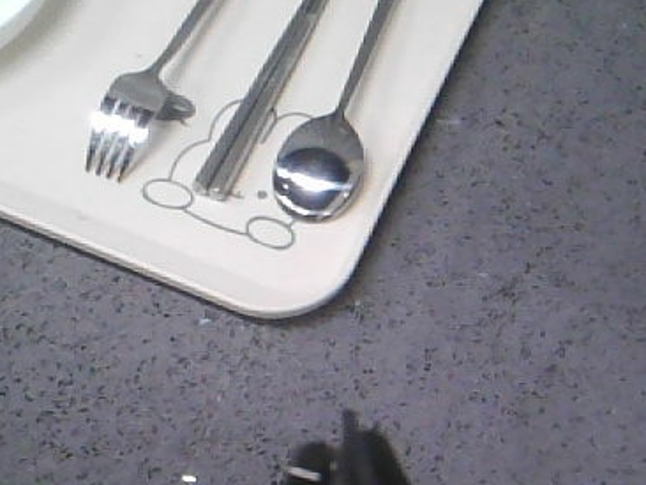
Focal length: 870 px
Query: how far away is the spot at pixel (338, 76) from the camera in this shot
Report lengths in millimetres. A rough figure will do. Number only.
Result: 403
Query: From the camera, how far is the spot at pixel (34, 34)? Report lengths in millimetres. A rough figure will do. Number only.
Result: 406
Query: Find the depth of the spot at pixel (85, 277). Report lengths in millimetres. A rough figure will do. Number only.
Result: 339
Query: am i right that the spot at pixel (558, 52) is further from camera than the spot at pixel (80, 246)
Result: yes
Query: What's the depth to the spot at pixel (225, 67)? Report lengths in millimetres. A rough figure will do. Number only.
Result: 403
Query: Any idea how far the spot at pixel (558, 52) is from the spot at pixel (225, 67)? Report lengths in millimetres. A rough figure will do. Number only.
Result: 159
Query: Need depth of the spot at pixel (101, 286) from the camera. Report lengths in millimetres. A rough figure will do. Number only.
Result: 338
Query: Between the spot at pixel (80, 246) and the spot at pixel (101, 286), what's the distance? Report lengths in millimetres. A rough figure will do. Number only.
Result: 19
